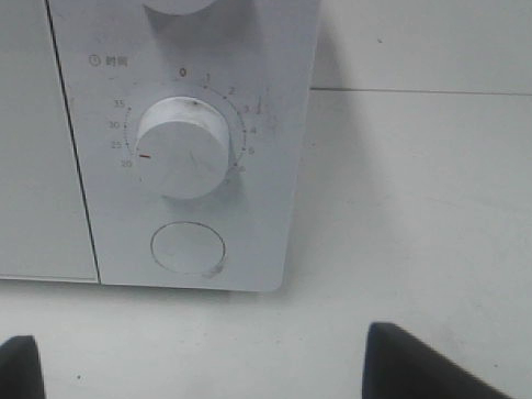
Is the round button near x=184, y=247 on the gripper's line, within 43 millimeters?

yes

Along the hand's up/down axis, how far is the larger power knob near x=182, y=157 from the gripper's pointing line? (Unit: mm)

22 millimeters up

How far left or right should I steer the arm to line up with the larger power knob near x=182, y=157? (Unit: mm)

2 millimeters to the left

